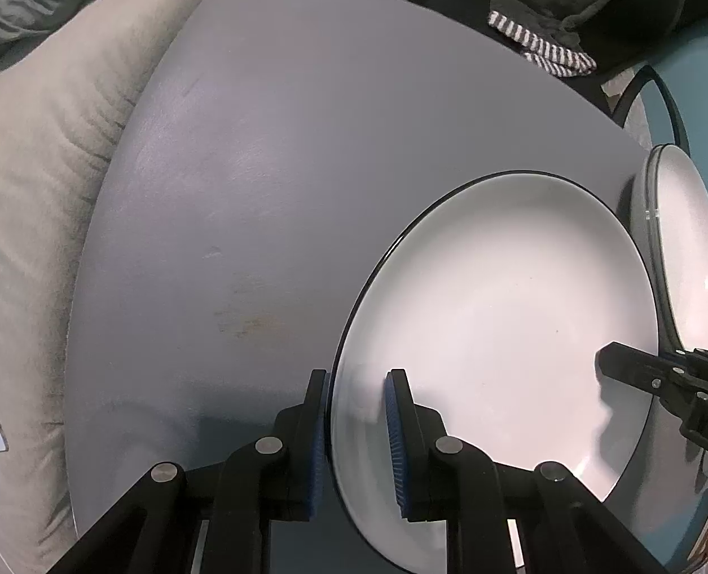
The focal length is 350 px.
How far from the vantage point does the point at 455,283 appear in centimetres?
12.0

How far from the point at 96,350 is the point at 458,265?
0.133 meters

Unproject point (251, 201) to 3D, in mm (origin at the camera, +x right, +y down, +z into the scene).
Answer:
(-35, -29, 112)

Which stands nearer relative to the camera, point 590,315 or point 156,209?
point 156,209

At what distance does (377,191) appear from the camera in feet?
0.409

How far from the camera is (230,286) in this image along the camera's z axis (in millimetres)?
109

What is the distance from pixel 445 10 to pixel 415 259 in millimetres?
521

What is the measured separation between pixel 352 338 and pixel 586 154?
7.22 inches

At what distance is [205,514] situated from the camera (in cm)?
6.2

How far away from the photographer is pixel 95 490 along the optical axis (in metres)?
0.088

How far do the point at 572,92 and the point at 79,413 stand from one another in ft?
1.028

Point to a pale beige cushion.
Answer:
(8, 249)

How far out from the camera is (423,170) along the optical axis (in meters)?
0.131

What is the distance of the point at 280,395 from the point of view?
0.111 meters

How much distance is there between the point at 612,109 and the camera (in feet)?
1.598

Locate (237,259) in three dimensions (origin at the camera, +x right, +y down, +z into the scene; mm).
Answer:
(-39, -9, 110)

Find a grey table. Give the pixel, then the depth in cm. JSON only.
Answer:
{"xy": [273, 164], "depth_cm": 11.5}

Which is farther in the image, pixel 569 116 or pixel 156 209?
pixel 569 116

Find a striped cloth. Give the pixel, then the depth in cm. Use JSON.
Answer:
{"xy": [544, 43], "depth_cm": 42.5}

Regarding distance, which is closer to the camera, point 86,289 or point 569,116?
point 86,289
